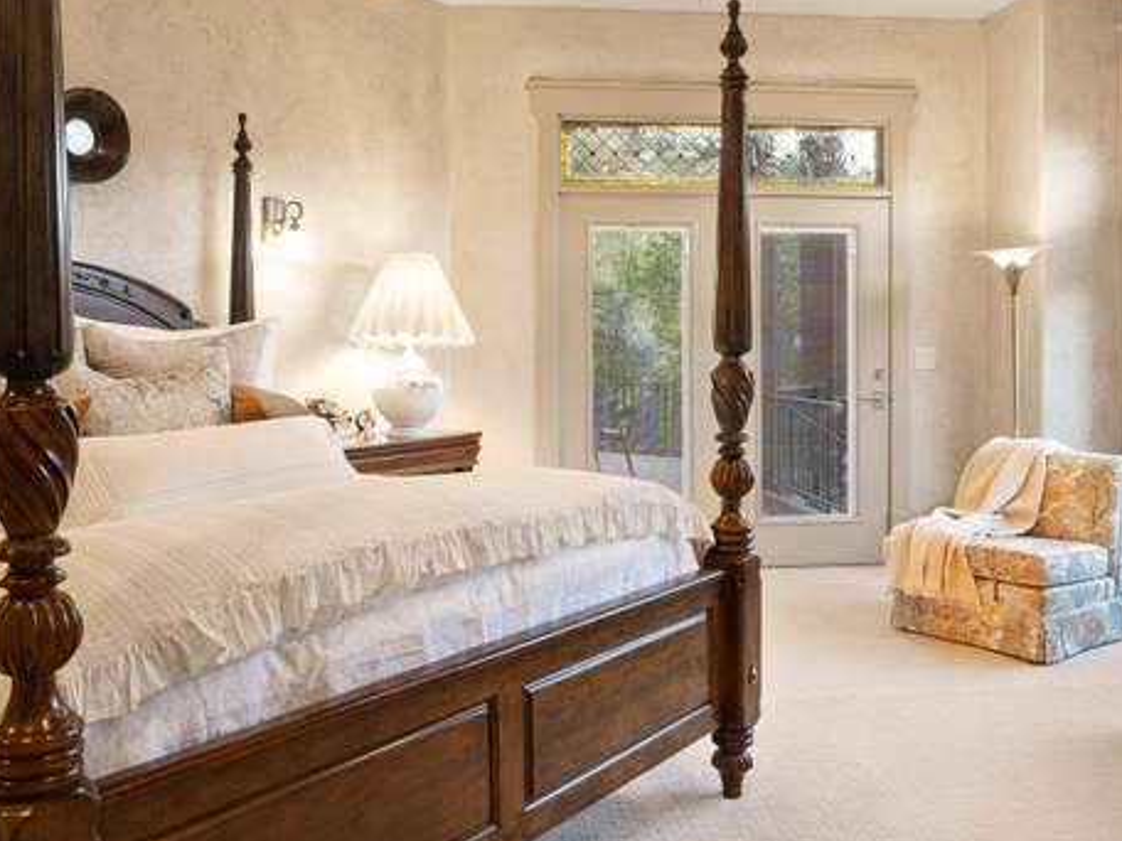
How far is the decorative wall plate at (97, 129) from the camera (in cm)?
415.2
